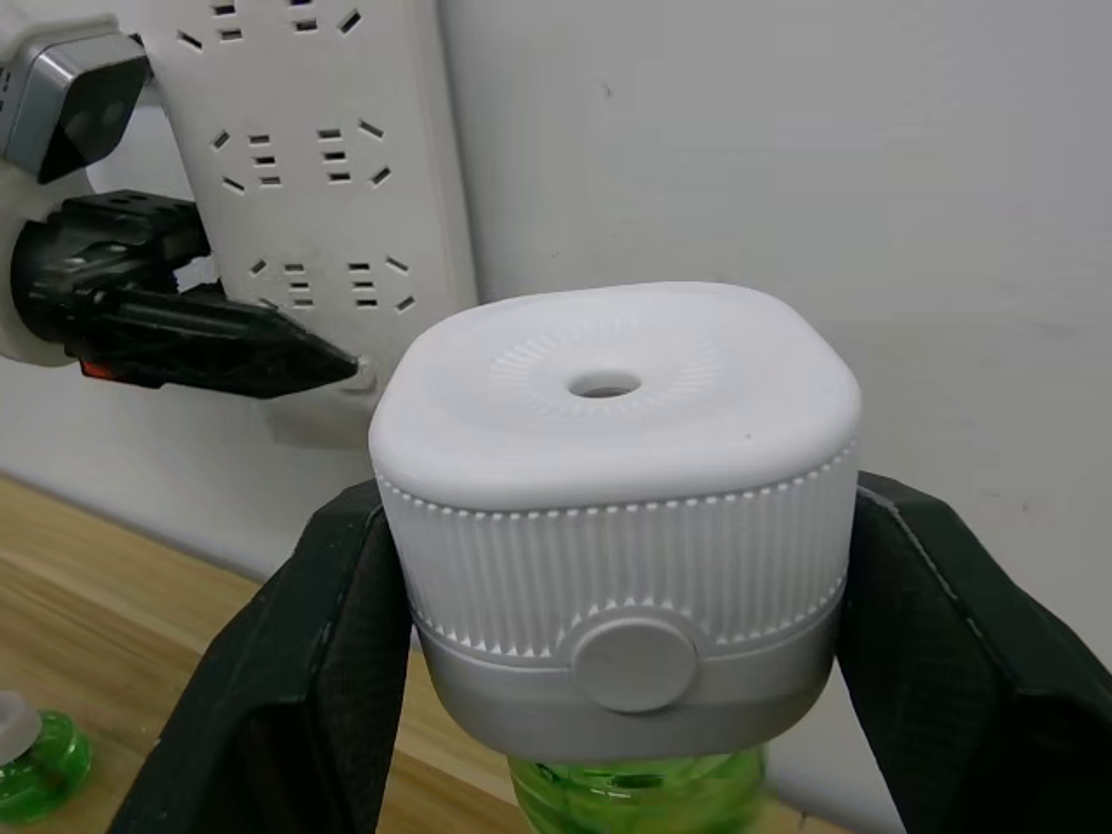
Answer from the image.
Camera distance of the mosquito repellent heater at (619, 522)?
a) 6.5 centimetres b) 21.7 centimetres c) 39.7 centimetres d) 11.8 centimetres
a)
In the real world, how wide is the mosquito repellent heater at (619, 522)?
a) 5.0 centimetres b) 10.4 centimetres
a)
